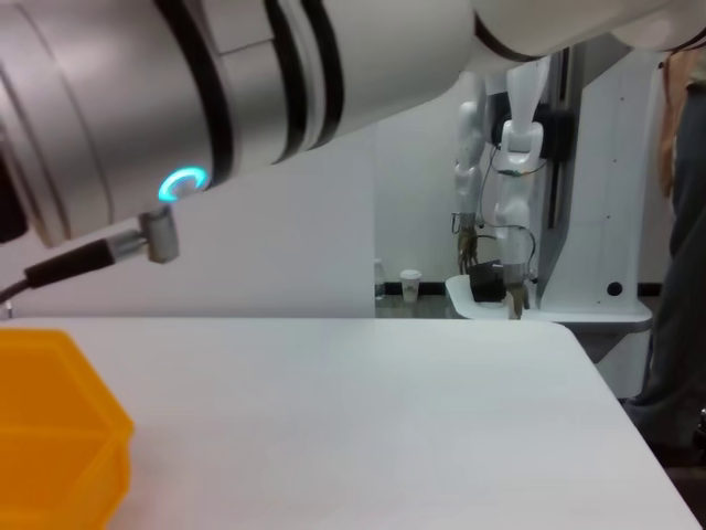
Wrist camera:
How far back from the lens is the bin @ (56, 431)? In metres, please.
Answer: Approx. 0.393 metres
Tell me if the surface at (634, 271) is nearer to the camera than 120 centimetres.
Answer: Nope
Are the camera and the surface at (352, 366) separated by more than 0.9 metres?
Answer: Nope
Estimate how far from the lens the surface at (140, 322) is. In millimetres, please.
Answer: Approx. 702 millimetres
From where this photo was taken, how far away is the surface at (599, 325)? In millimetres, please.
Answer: Approx. 1927 millimetres
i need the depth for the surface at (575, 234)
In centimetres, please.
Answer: Approx. 191.9 centimetres
